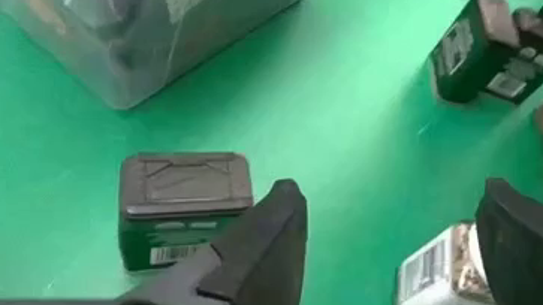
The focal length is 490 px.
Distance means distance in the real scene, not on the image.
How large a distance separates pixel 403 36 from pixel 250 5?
0.547 feet

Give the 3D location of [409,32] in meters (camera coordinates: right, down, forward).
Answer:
(0.135, -0.118, 0.454)

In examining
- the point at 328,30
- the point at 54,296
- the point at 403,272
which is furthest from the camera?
the point at 328,30

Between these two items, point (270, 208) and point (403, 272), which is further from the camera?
point (403, 272)

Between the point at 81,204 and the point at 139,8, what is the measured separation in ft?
0.404

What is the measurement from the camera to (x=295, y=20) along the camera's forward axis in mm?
426

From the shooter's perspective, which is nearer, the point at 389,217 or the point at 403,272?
the point at 403,272

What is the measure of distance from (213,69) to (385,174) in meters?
0.154

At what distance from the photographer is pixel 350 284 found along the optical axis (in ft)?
1.033

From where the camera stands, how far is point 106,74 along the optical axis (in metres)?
0.309

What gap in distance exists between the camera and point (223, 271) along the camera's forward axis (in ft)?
0.221

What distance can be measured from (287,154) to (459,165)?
0.480 feet

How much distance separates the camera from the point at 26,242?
29.0 centimetres

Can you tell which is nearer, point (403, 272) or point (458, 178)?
point (403, 272)

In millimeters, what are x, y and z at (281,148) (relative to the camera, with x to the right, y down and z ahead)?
(9, -3, 356)

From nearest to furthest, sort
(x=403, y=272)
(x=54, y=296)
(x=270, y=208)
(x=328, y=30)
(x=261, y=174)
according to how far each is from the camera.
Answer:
(x=270, y=208), (x=54, y=296), (x=403, y=272), (x=261, y=174), (x=328, y=30)

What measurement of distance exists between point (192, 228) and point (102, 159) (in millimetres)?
105

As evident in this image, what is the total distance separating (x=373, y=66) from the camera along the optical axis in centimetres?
41.9

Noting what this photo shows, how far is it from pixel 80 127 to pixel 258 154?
0.115 m

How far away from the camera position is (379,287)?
0.318 metres

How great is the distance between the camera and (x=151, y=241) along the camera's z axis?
0.257 metres

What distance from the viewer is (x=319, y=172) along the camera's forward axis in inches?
13.86

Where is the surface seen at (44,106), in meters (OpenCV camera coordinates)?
(-0.144, -0.030, 0.333)
